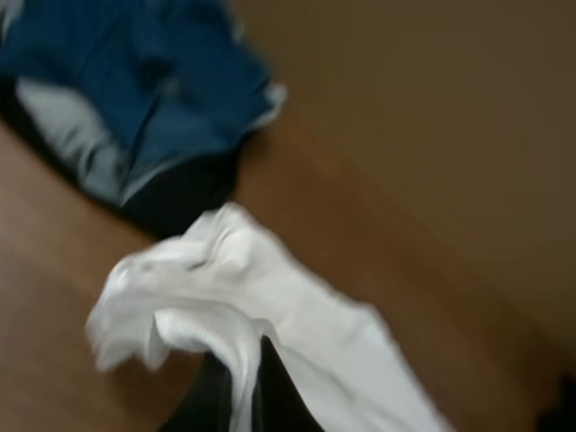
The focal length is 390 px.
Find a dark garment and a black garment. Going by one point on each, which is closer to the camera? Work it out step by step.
Dark garment: pixel (150, 55), depth ≈ 36.4 cm
Black garment: pixel (190, 190), depth ≈ 41.6 cm
Compare the depths: 36.4 < 41.6
Answer: dark garment
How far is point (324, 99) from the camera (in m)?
0.548
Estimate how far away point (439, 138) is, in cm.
51.7
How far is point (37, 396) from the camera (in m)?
0.319
